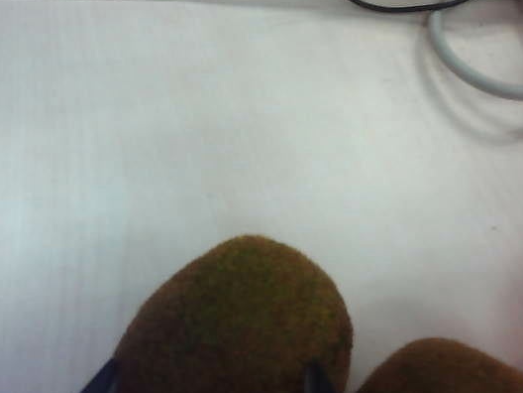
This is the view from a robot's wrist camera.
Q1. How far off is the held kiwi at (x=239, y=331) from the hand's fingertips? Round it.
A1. 1 cm.

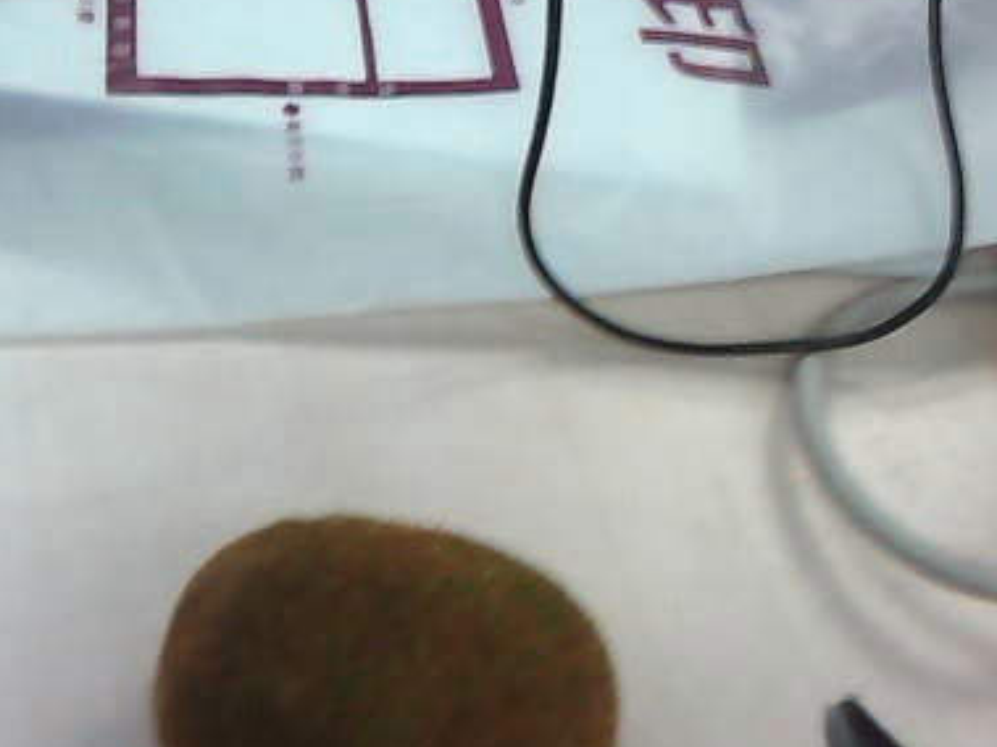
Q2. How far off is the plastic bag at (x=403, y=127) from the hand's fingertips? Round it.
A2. 19 cm.

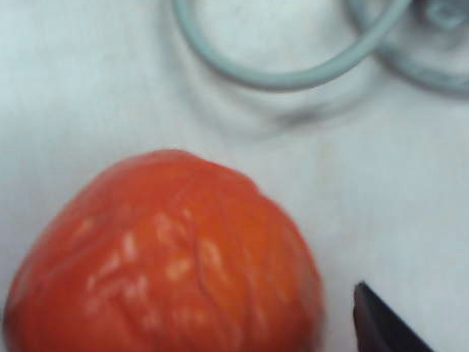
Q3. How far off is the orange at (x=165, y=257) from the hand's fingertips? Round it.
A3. 1 cm.

